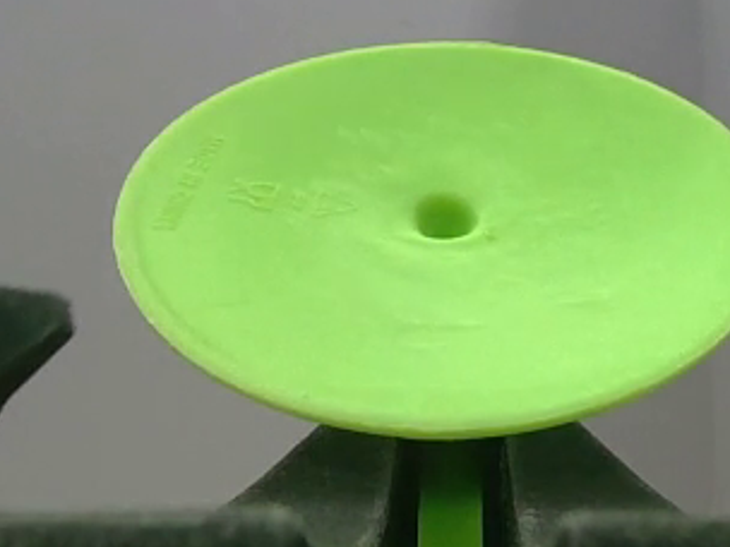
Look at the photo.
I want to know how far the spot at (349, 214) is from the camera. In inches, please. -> Estimated at 4.4 in.
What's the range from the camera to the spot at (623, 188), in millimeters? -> 110 mm.
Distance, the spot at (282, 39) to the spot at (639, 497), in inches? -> roughly 26.3 in
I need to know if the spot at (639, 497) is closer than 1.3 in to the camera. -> Nope
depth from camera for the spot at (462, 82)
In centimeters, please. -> The spot at (462, 82) sits about 12.9 cm away.
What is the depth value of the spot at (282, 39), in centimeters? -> Its depth is about 71.2 cm.
